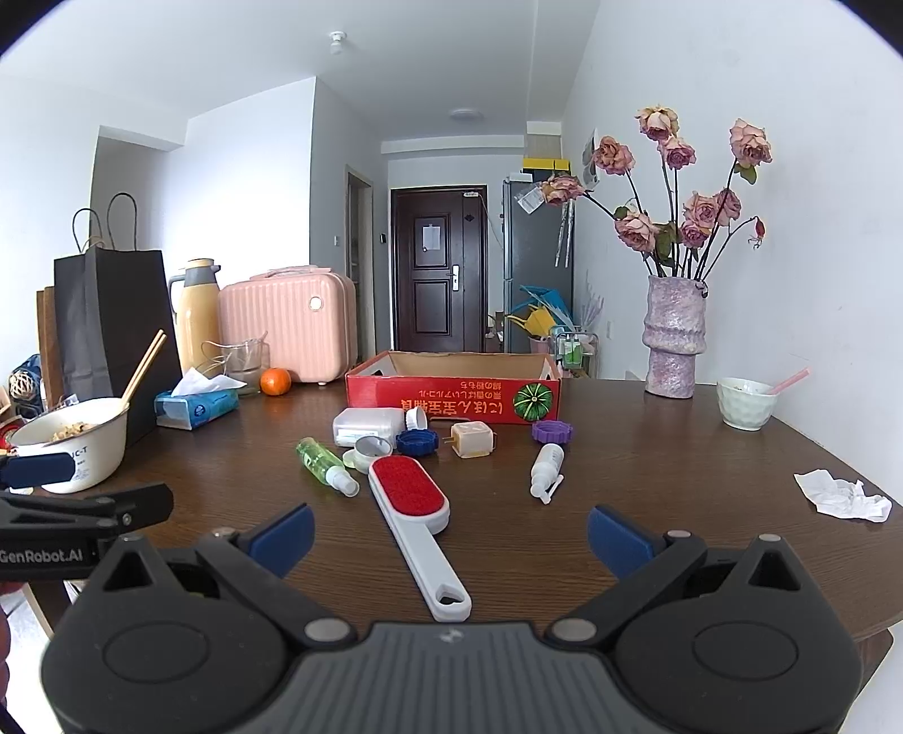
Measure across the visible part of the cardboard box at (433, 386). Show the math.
True size ≈ 32.3 cm
Edge pixels: (346, 385), (559, 389)
Size in pixels = √((559 − 346)² + (389 − 385)²) = 213 px
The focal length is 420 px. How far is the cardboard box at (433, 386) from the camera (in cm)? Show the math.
Distance = focal length × true size ÷ size in pixels = 420 × 32.3 ÷ 213 = 63.7 cm
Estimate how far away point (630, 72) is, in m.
1.22
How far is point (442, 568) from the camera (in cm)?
28.5
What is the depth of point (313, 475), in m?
0.47
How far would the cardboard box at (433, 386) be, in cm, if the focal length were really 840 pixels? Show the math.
Distance = focal length × true size ÷ size in pixels = 840 × 32.3 ÷ 213 = 127.4 cm
